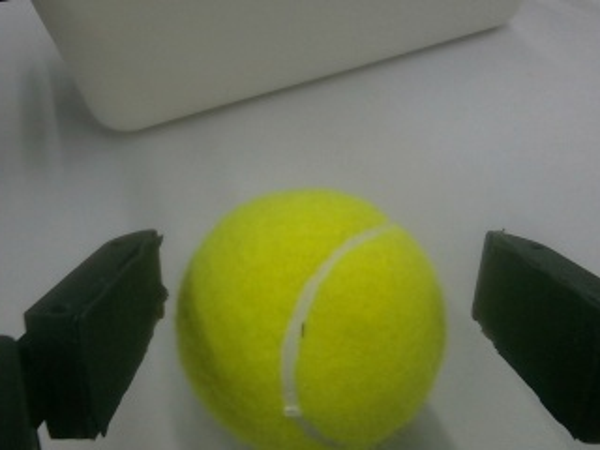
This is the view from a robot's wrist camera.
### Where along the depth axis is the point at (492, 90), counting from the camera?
Around 22.6 centimetres

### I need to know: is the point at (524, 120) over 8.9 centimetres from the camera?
Yep

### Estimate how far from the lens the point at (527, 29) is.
Around 26.6 centimetres

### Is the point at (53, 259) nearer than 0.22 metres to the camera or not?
Yep

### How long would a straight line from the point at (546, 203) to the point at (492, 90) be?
Around 8.0 centimetres

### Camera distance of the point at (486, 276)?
Around 9.4 centimetres

